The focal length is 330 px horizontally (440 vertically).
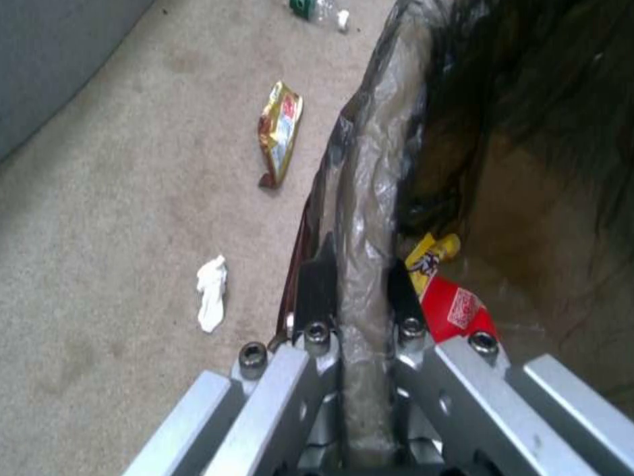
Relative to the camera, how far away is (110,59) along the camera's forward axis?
67.7 centimetres

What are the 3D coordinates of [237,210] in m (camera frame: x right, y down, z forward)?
(-0.133, -0.034, 0.553)

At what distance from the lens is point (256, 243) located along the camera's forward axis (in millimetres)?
527

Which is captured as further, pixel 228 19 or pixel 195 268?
pixel 228 19

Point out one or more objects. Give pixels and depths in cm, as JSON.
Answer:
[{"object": "white tissue wad", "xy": [212, 302], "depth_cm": 46.4}]

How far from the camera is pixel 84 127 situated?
0.587m

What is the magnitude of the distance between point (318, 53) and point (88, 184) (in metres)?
0.530

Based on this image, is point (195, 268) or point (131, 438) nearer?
point (131, 438)

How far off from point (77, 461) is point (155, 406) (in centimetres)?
8.6

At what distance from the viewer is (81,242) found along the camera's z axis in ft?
1.587

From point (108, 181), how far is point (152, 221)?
0.326 feet

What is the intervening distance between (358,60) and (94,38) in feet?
1.823

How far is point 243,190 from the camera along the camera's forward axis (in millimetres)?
574

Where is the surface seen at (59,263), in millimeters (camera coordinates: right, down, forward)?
(-365, 27, 463)

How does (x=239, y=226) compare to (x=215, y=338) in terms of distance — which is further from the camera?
(x=239, y=226)

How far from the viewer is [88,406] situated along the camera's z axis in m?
0.393

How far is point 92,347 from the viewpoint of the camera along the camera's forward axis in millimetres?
423

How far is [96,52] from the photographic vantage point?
2.087 feet
